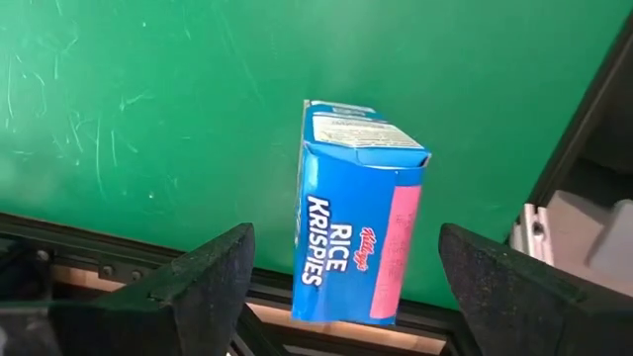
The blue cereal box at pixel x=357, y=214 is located 13 millimetres from the end effector's fingertips.
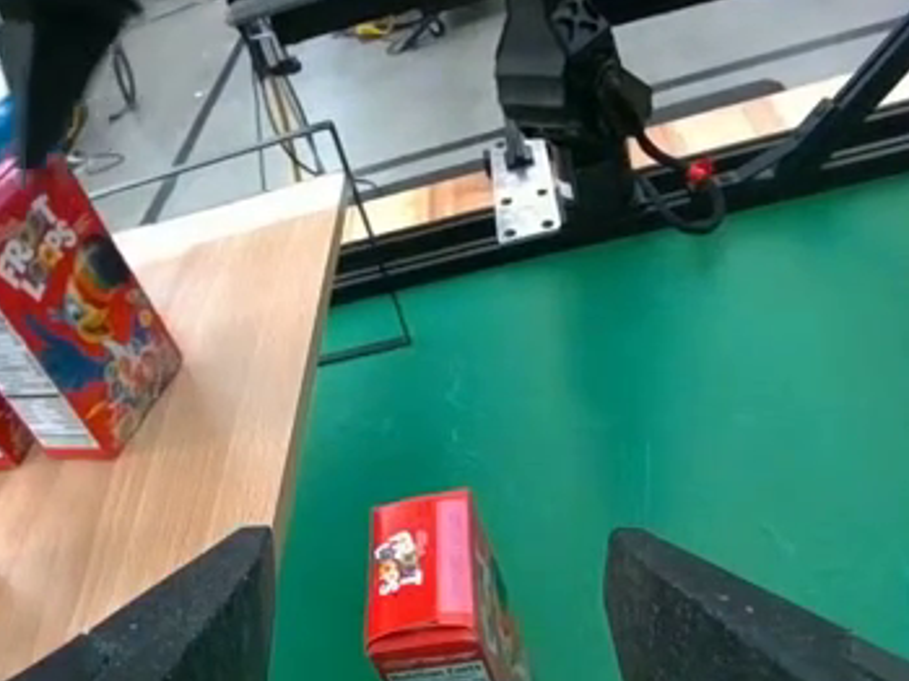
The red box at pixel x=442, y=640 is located 195 millimetres from the end effector's fingertips.
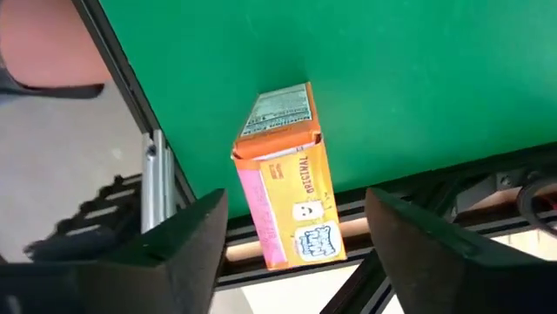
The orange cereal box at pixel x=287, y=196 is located 19 millimetres from the end effector's fingertips.
